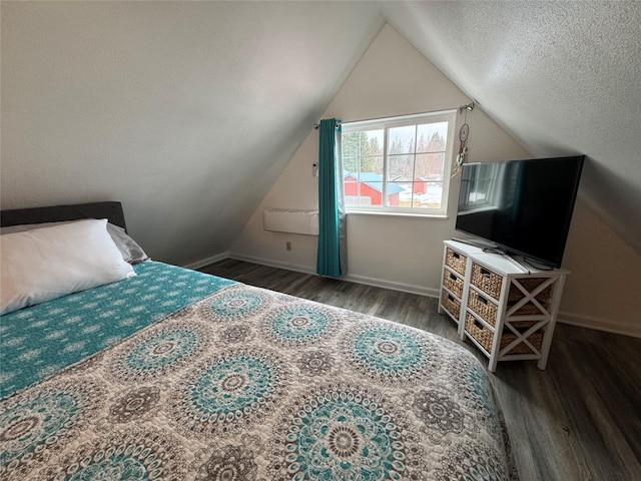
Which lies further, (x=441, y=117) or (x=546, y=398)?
(x=441, y=117)

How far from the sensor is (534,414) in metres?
1.37

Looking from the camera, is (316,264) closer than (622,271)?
No

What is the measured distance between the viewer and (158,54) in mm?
1349

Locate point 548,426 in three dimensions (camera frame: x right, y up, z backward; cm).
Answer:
(115, -94, -131)

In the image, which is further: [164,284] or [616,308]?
[616,308]

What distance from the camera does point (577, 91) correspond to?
38.6 inches

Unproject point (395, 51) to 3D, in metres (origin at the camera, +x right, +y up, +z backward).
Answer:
(0.67, 1.70, -2.34)

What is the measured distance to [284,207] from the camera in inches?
132

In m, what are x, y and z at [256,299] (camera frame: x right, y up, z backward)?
(-0.33, -0.31, -1.36)

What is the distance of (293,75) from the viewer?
2.06 metres

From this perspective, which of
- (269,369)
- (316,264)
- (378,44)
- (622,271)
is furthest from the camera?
(316,264)

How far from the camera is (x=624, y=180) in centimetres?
127

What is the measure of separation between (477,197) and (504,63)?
1.02m

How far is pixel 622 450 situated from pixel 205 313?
2.03 m

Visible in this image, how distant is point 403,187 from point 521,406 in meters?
1.94

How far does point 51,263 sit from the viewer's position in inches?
54.4

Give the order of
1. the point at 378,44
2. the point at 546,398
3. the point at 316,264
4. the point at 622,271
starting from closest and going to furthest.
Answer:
the point at 546,398 < the point at 622,271 < the point at 378,44 < the point at 316,264

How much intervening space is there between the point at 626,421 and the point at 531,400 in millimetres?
397

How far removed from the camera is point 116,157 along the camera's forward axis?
1.74m

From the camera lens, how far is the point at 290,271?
11.5ft

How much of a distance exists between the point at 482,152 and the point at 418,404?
86.8 inches

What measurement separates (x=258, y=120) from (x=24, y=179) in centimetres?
157
